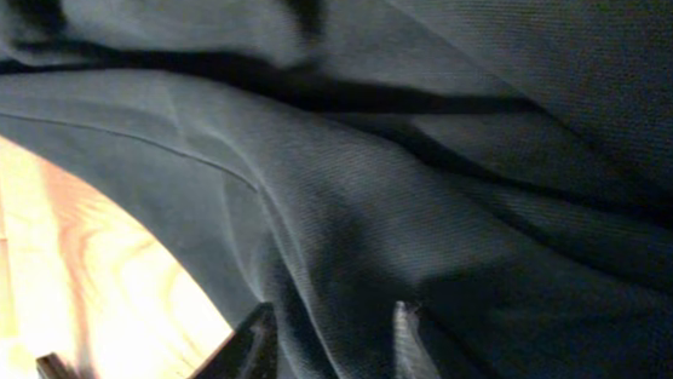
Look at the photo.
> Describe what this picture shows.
A dark, wrinkled piece of fabric fills most of the view, with a bright wood-grained surface showing at the lower left and blurry gripper tips at the bottom edge.
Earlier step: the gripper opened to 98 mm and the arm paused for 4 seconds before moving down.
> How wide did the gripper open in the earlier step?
The gripper opened to 98 mm.
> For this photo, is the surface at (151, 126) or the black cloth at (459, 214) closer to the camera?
black cloth at (459, 214)
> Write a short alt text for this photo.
Close-up of rumpled dark fabric with a stitched seam, lying over a pale surface.
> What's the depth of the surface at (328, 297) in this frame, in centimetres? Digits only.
10.7
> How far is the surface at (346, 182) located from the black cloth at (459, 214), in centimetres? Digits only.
3.1
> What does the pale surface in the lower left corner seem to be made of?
It seems to be made of light-coloured wood.
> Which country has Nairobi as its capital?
Kenya
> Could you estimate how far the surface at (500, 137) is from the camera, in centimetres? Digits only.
9.3
